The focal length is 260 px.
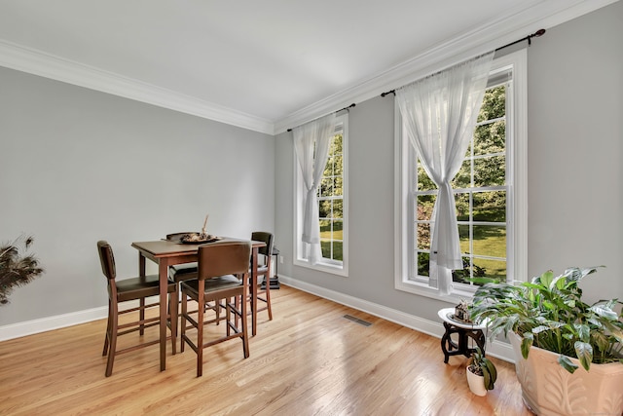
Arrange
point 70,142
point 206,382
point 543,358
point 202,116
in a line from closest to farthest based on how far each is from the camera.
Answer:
point 543,358 < point 206,382 < point 70,142 < point 202,116

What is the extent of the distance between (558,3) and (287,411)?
11.0 ft

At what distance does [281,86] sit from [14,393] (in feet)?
11.6

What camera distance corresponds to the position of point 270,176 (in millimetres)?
4566

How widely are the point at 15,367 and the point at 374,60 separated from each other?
4104mm

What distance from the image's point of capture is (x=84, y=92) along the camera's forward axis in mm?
2906

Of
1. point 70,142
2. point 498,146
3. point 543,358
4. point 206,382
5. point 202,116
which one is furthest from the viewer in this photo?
point 202,116

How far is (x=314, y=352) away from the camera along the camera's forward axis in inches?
91.2

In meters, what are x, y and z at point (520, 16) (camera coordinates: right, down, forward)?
(1.62, -1.49, 2.06)

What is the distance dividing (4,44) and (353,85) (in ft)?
11.3

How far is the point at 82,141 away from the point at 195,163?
47.1 inches

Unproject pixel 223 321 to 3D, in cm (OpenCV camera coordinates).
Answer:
(-98, 127, 295)

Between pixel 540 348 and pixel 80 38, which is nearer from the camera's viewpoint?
pixel 540 348

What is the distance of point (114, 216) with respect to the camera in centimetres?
307

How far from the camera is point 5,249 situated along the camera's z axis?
2.50 metres

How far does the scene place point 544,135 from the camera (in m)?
2.00

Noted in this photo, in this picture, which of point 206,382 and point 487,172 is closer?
point 206,382

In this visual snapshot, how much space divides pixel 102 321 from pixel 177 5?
126 inches

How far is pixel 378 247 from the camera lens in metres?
3.07

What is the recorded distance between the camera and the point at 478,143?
7.99ft

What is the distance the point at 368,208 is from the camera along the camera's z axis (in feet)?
10.4

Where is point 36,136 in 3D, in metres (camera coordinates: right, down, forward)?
(-2.76, -0.71, 2.66)

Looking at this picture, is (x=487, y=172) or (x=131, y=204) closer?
(x=487, y=172)
